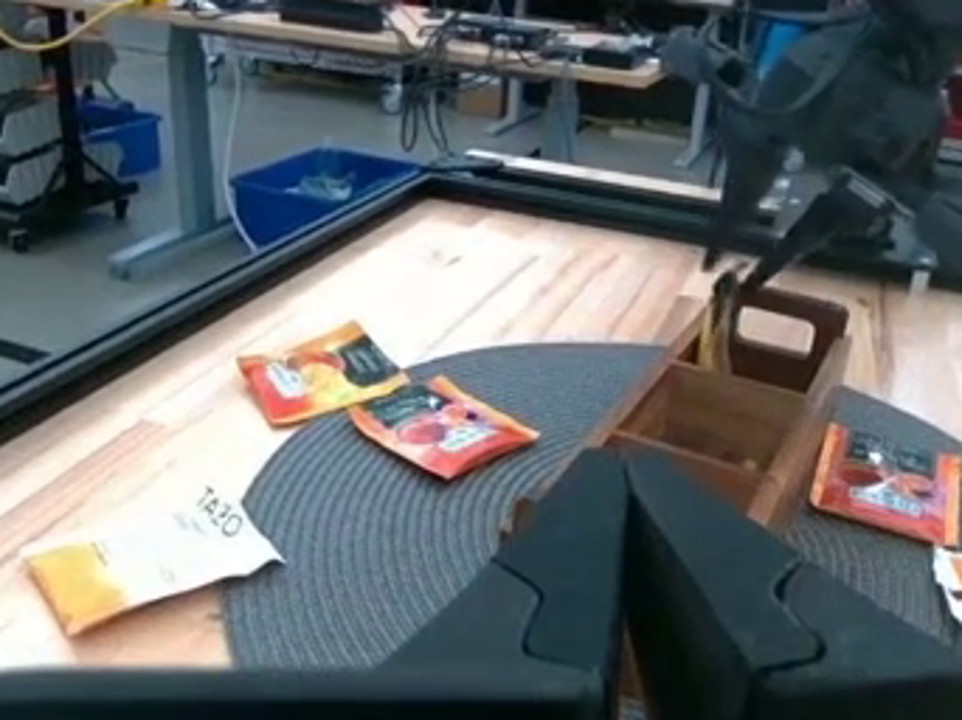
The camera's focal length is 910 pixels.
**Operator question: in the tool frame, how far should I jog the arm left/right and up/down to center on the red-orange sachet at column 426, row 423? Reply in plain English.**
To center the red-orange sachet at column 426, row 423 on the tool axis, the gripper moves 0.068 meters to the left and 0.137 meters down.

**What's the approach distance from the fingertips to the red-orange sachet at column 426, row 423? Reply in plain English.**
The remaining forward travel before the fingers are even with the red-orange sachet at column 426, row 423 is 0.310 meters.

